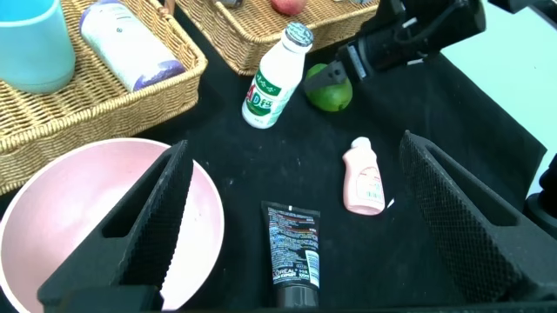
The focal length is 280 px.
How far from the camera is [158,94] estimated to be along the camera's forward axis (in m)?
0.291

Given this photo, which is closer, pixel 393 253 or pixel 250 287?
pixel 250 287

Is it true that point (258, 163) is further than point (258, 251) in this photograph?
Yes

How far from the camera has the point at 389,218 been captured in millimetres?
383

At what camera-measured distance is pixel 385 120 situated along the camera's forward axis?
19.09 inches

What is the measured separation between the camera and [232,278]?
0.279 m

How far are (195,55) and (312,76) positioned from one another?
158mm

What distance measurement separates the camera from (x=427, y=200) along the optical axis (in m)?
0.101

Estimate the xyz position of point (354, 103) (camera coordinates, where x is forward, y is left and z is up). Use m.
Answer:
(0.479, -0.139, 0.088)

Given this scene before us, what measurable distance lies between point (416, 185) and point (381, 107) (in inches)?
16.78

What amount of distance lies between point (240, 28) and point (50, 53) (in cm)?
21.3

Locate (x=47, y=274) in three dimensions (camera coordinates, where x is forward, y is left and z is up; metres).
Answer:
(0.210, 0.170, -0.090)

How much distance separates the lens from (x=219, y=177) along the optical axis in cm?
32.7

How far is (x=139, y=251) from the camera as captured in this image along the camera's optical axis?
7.2 cm

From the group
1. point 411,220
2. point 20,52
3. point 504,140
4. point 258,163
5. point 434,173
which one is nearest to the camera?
point 434,173

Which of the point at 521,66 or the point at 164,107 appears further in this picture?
the point at 521,66

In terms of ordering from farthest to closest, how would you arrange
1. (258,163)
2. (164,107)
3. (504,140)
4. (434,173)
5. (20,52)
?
(504,140)
(258,163)
(164,107)
(20,52)
(434,173)

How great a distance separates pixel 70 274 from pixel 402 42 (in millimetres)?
352

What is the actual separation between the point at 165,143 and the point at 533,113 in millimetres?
798

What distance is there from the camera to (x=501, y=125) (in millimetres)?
620

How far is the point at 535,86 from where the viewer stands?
0.622 metres

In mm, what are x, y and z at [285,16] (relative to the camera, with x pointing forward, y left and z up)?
(524, -22, 259)

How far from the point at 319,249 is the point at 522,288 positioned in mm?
272
